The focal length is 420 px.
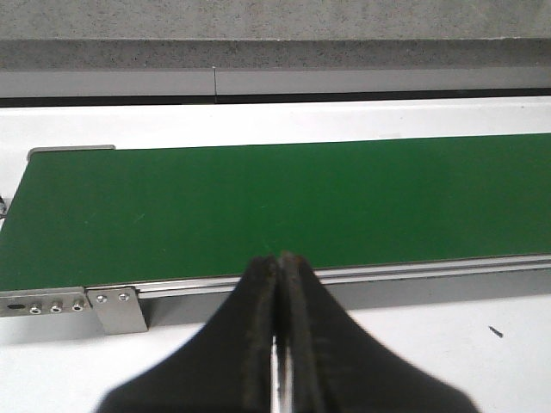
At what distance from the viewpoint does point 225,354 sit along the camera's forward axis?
6.8 cm

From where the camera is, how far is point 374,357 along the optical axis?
6.8 centimetres

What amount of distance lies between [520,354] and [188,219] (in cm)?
30.2

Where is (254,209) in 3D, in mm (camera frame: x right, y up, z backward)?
(-19, -19, -367)

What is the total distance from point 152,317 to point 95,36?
0.33 metres

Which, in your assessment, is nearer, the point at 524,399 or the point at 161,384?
the point at 161,384

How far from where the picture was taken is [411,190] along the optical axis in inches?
15.42

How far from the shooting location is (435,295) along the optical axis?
395 millimetres

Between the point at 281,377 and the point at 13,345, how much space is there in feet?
1.09

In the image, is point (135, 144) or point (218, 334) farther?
point (135, 144)

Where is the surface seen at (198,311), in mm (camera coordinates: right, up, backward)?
(-68, -109, -372)

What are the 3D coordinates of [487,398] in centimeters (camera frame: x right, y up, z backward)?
(16.6, -16.6, -33.3)

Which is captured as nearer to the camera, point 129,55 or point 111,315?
point 111,315

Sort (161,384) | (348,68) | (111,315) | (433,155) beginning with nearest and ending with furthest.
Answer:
(161,384) < (111,315) < (433,155) < (348,68)

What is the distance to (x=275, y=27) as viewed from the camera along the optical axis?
21.27 inches

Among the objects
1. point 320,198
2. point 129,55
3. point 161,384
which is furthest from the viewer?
point 129,55

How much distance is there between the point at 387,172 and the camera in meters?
0.41

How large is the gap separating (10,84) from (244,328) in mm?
588

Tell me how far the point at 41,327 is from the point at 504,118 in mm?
608

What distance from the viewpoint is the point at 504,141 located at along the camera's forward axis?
17.57 inches

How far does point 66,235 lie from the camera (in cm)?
33.8

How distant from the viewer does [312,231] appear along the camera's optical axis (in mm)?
354

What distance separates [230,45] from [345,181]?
24.3 cm
